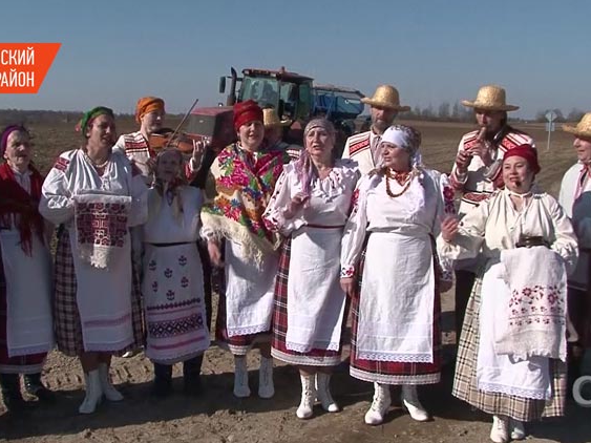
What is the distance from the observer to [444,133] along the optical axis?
4278cm

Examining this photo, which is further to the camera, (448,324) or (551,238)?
(448,324)

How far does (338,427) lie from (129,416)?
130cm

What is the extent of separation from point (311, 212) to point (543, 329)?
55.8 inches

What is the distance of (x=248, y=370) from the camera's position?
16.1ft

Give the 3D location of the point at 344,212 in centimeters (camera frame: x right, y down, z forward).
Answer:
(29, -5, 398)

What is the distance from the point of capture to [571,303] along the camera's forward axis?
4195mm

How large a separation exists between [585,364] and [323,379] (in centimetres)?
211

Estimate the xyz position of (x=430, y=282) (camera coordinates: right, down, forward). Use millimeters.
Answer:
(780, 354, 3852)

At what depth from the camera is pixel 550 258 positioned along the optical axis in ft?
11.7

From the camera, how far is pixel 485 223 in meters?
3.81

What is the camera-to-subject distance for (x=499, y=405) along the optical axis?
3.74 meters

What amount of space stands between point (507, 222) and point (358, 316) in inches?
39.3

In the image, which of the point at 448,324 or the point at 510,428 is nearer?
the point at 510,428

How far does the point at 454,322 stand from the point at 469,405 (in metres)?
1.81

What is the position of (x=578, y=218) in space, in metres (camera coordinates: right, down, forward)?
(1.72, -0.02, 4.09)

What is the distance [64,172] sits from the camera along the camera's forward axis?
3.81 m

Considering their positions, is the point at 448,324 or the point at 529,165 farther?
the point at 448,324

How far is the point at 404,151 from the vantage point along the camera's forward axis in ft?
12.4

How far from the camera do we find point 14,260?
12.6ft

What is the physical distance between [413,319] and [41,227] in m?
2.29
